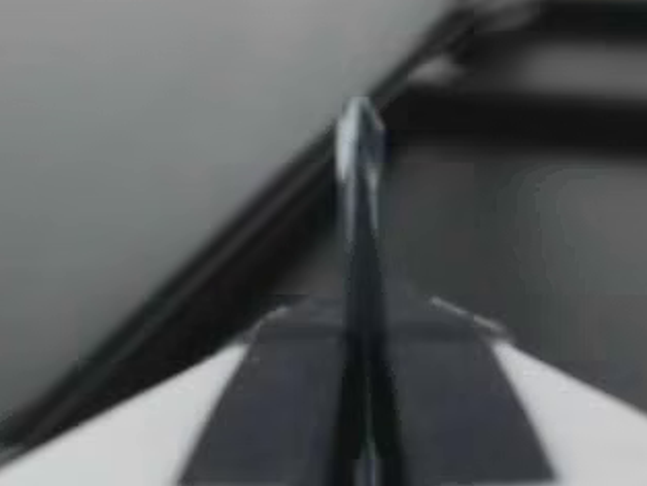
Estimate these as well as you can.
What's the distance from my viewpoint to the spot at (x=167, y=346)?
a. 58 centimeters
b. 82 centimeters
a
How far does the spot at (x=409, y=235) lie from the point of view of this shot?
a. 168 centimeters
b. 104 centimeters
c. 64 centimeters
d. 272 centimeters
c
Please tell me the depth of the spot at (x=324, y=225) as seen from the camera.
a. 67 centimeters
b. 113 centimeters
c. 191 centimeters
a
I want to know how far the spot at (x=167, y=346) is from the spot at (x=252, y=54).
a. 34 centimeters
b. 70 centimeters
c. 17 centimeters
c
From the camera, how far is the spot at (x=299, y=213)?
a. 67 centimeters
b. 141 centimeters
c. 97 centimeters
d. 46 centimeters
a
